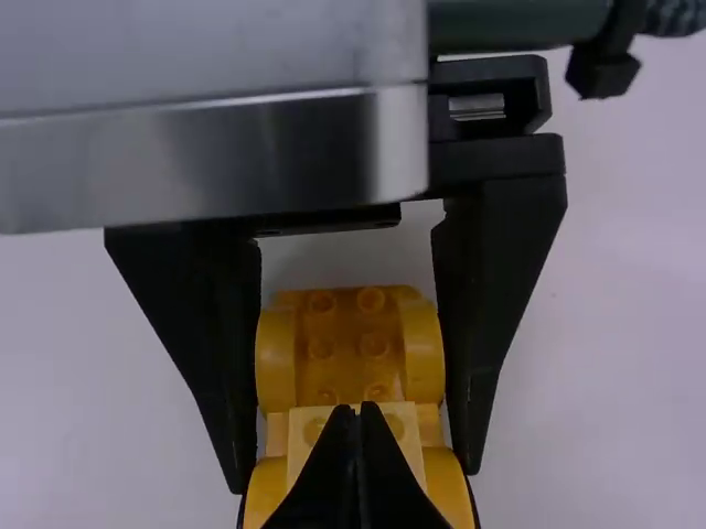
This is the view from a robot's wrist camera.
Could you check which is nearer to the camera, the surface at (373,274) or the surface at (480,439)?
the surface at (480,439)
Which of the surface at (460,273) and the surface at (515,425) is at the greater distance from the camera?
the surface at (515,425)
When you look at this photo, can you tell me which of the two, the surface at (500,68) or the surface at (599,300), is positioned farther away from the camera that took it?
the surface at (599,300)
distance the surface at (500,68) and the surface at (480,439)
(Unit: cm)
9.6 cm
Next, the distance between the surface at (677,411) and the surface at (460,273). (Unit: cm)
10.1 cm
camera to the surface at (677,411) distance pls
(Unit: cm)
14.4 cm
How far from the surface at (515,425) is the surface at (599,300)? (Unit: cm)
6.2 cm
